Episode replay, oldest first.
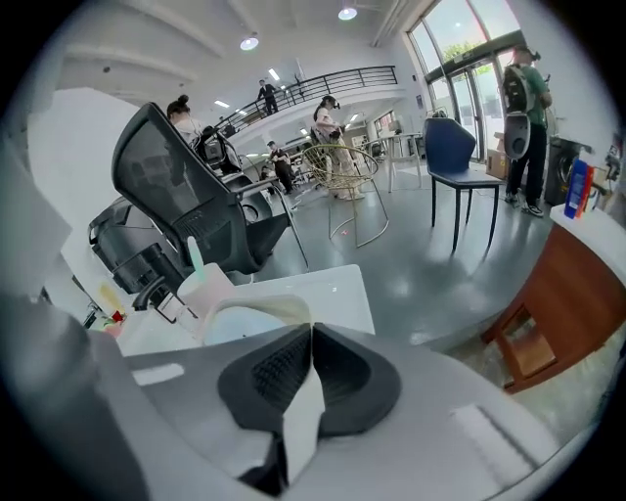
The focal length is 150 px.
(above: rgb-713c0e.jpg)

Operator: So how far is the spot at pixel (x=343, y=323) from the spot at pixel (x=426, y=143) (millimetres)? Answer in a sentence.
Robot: The vector from the spot at pixel (x=343, y=323) to the spot at pixel (x=426, y=143) has a length of 1261mm.
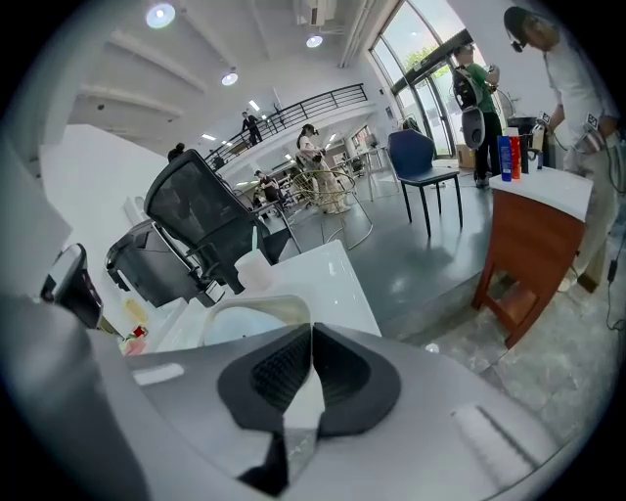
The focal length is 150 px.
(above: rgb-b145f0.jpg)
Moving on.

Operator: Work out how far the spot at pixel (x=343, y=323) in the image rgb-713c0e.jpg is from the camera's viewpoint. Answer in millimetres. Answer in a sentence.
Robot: From the lens, the spot at pixel (x=343, y=323) in the image rgb-713c0e.jpg is about 177mm away.
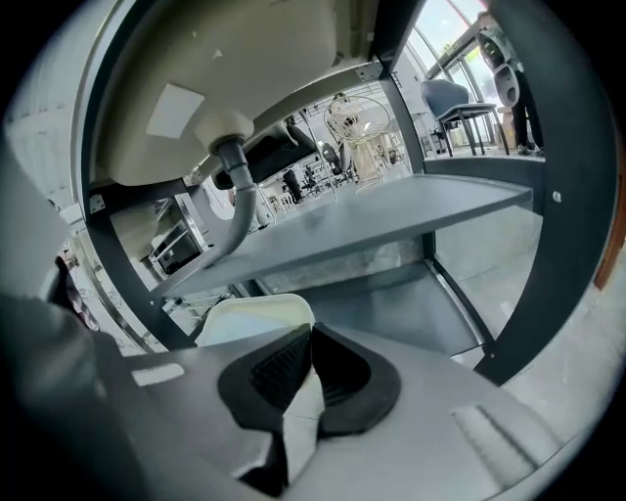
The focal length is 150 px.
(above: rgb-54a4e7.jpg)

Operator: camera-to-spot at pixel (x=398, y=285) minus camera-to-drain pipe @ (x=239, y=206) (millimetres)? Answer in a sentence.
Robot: The distance from the camera to the spot at pixel (x=398, y=285) exceeds that to the drain pipe @ (x=239, y=206) by 142mm.
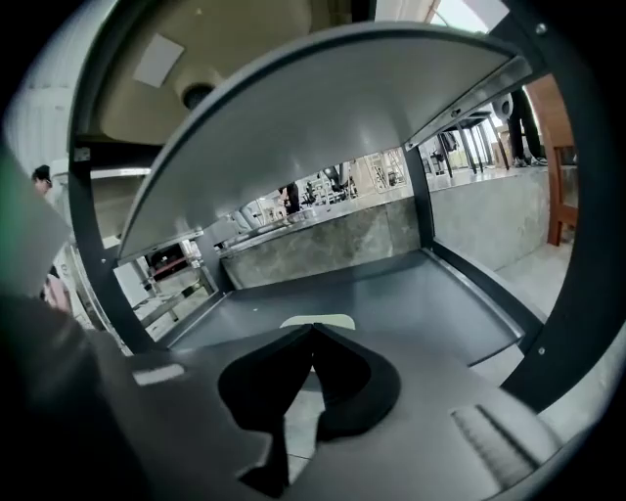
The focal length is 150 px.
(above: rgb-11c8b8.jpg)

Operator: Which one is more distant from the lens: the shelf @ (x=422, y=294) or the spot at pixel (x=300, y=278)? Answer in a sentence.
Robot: Between the shelf @ (x=422, y=294) and the spot at pixel (x=300, y=278), the object deeper in the scene is the spot at pixel (x=300, y=278).
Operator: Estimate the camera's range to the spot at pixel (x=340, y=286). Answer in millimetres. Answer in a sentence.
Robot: The z-distance from the camera to the spot at pixel (x=340, y=286) is 314mm.
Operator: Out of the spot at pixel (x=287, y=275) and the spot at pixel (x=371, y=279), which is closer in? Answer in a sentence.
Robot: Of the spot at pixel (x=287, y=275) and the spot at pixel (x=371, y=279), the shallower in depth is the spot at pixel (x=371, y=279).
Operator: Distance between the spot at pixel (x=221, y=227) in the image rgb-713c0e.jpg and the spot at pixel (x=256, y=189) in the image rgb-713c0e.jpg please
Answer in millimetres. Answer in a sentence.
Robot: The straight-line distance between the spot at pixel (x=221, y=227) in the image rgb-713c0e.jpg and the spot at pixel (x=256, y=189) in the image rgb-713c0e.jpg is 187mm.
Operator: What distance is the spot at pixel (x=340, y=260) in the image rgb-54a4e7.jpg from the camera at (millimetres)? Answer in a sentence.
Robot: From where the picture was taken, the spot at pixel (x=340, y=260) in the image rgb-54a4e7.jpg is about 474mm away.
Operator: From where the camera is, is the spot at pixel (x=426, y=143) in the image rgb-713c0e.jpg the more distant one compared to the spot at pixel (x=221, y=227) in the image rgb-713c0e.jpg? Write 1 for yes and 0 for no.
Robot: 1
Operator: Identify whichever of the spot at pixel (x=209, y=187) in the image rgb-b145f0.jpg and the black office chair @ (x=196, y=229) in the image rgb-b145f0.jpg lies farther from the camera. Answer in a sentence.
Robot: Seen from the camera, of the spot at pixel (x=209, y=187) in the image rgb-b145f0.jpg and the black office chair @ (x=196, y=229) in the image rgb-b145f0.jpg the further one is the black office chair @ (x=196, y=229) in the image rgb-b145f0.jpg.
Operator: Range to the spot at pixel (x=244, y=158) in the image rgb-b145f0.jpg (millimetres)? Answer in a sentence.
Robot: Measured from the camera, the spot at pixel (x=244, y=158) in the image rgb-b145f0.jpg is 4697mm away.
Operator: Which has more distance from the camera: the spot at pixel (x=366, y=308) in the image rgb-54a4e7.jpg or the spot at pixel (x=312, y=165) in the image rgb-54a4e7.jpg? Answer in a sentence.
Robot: Given the spot at pixel (x=312, y=165) in the image rgb-54a4e7.jpg and the spot at pixel (x=366, y=308) in the image rgb-54a4e7.jpg, the farther one from the lens is the spot at pixel (x=312, y=165) in the image rgb-54a4e7.jpg.
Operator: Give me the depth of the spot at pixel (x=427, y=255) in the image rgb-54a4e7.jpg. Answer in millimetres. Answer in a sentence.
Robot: Measured from the camera, the spot at pixel (x=427, y=255) in the image rgb-54a4e7.jpg is 369mm away.
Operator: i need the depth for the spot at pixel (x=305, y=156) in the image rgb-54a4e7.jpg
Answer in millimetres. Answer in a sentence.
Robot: The spot at pixel (x=305, y=156) in the image rgb-54a4e7.jpg is at a depth of 754mm.
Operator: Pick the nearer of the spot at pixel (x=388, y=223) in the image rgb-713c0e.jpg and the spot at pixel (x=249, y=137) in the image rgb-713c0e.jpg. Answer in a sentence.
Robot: Looking at the spot at pixel (x=388, y=223) in the image rgb-713c0e.jpg and the spot at pixel (x=249, y=137) in the image rgb-713c0e.jpg, the camera sits closer to the spot at pixel (x=388, y=223) in the image rgb-713c0e.jpg.
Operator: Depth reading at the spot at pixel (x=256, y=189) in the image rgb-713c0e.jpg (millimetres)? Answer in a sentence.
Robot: Looking through the camera, the spot at pixel (x=256, y=189) in the image rgb-713c0e.jpg is about 497mm away.
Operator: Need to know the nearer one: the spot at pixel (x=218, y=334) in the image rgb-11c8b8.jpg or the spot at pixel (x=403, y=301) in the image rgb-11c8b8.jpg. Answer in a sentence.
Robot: Comparing how far the spot at pixel (x=218, y=334) in the image rgb-11c8b8.jpg and the spot at pixel (x=403, y=301) in the image rgb-11c8b8.jpg are from the camera, the nearer is the spot at pixel (x=403, y=301) in the image rgb-11c8b8.jpg.
